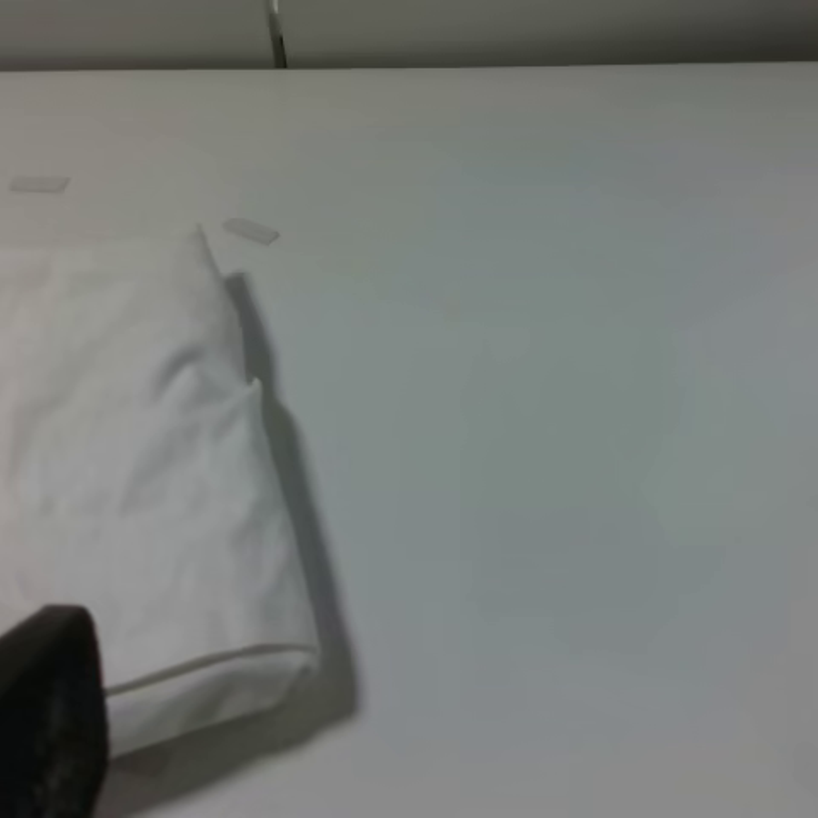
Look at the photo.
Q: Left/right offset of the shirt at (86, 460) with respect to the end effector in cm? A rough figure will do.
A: Lining my fingers up with the shirt at (86, 460) takes a sideways move of 15 centimeters to the left.
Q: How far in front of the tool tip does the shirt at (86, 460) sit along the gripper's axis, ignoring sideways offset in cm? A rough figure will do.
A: In the pointing direction, the distance still to close between the jaws and the shirt at (86, 460) is 27 centimeters.
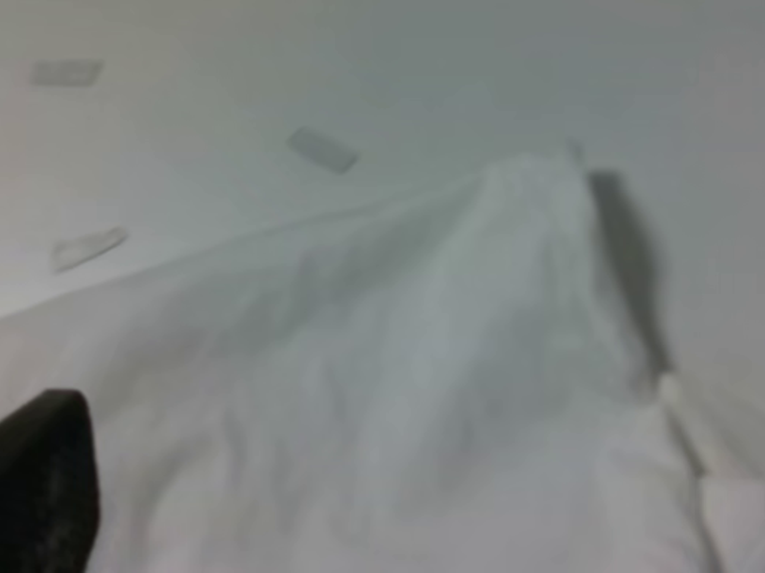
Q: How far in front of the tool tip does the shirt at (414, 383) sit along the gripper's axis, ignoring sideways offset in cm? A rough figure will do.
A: In the pointing direction, the distance still to close between the jaws and the shirt at (414, 383) is 18 centimeters.
